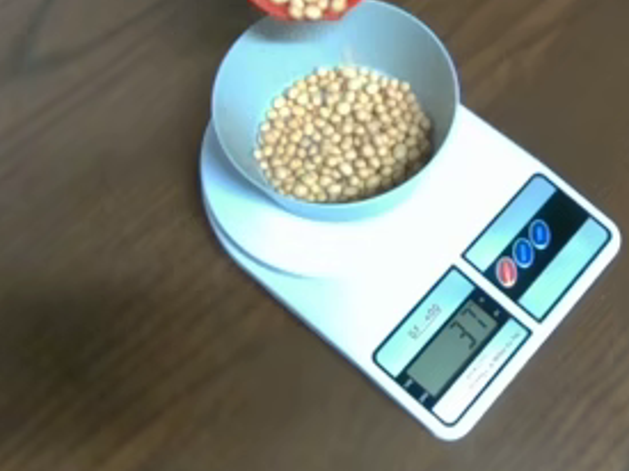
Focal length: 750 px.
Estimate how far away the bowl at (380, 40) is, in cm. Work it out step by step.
Actual size ≈ 12.1 cm
Edge pixels: (217, 134), (458, 93)
Size in pixels = √((458 - 217)² + (134 - 93)²) = 244 px
Depth = focal length · actual size / size in pixels = 750 · 12.1 / 244 = 37.2 cm
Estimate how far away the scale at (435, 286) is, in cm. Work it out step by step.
Actual size ≈ 15.5 cm
Edge pixels: (303, 321), (479, 117)
Size in pixels = √((479 - 303)² + (321 - 117)²) = 269 px
Depth = focal length · actual size / size in pixels = 750 · 15.5 / 269 = 43.2 cm
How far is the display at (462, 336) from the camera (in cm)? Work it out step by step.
Actual size ≈ 5.1 cm
Edge pixels: (421, 383), (485, 311)
Size in pixels = √((485 - 421)² + (383 - 311)²) = 96 px
Depth = focal length · actual size / size in pixels = 750 · 5.1 / 96 = 39.8 cm
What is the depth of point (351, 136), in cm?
39.7
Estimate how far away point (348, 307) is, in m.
0.393
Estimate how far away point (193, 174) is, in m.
0.446
